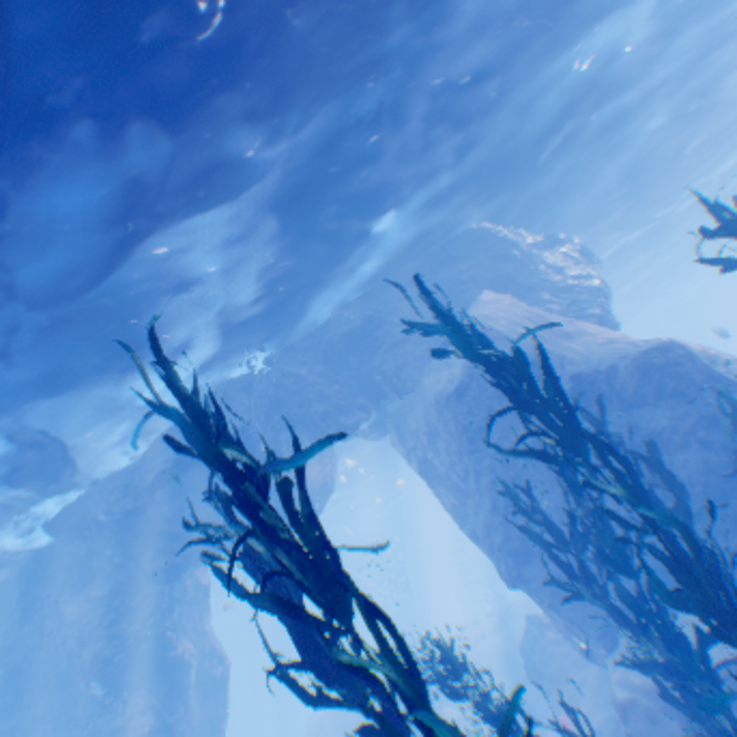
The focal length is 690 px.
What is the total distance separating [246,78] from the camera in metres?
9.15

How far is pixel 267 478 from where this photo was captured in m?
4.76

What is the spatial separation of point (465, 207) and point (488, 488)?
22.8 ft

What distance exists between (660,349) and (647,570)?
25.0ft

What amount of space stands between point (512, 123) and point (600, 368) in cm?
568

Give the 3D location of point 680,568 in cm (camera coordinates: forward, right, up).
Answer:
(662, 262, -171)

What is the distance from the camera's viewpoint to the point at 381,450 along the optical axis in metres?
41.5

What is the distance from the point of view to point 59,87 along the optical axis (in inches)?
289

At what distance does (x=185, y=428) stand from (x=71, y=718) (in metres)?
20.6

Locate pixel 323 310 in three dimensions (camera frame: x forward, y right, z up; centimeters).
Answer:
(1793, -129, 155)

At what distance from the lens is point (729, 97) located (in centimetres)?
2337

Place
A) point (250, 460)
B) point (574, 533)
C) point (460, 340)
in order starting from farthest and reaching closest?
point (574, 533) > point (460, 340) > point (250, 460)

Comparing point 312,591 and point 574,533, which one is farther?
point 574,533

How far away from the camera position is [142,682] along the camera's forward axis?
2089cm

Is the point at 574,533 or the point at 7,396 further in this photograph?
the point at 7,396

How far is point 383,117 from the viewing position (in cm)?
1210

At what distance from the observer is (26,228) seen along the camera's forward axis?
8835 millimetres

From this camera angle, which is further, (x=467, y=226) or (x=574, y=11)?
(x=467, y=226)

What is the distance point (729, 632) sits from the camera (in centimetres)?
654

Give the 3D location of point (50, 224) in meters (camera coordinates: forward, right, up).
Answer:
(9.06, -4.53, 2.05)

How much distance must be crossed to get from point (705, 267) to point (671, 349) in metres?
47.2

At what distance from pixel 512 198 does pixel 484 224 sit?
38.5 inches

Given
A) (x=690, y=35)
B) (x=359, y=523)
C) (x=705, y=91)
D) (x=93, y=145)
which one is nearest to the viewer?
(x=93, y=145)
